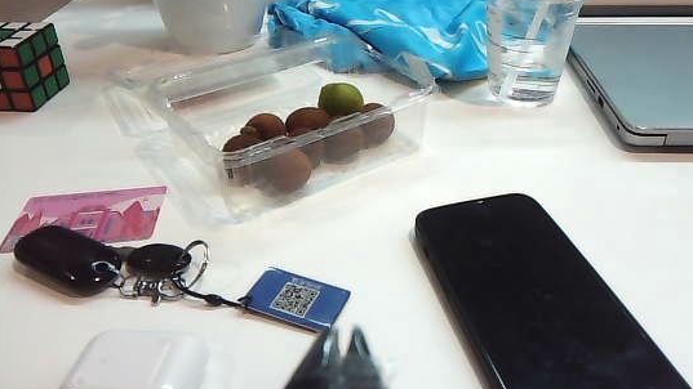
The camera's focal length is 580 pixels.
The forward offset of the black phone from the gripper's fingertips along the tool axis is 14.6cm.
To line up with the black phone, the gripper must shift right.
